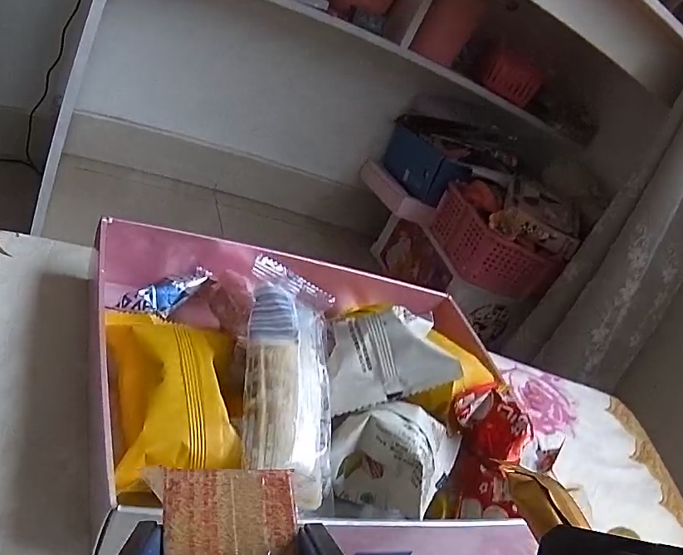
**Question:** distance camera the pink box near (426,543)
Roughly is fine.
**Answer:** Somewhere near 26 centimetres.

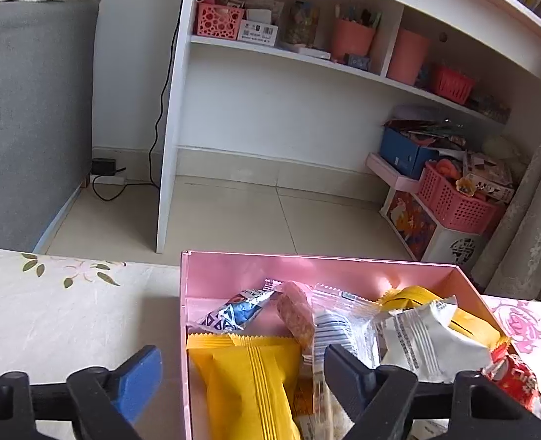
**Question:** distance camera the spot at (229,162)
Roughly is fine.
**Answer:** Somewhere near 114 centimetres.

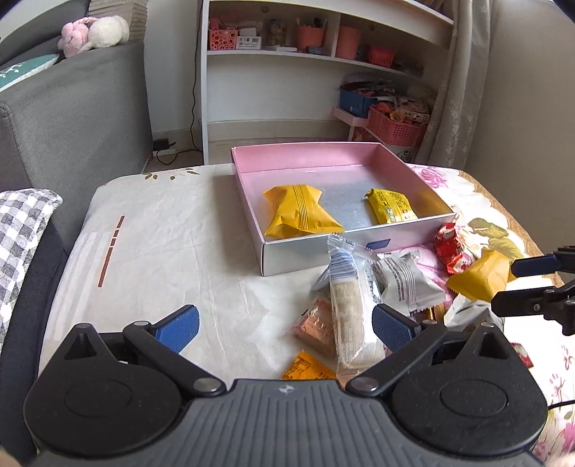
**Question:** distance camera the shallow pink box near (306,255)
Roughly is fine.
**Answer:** Somewhere near 25 centimetres.

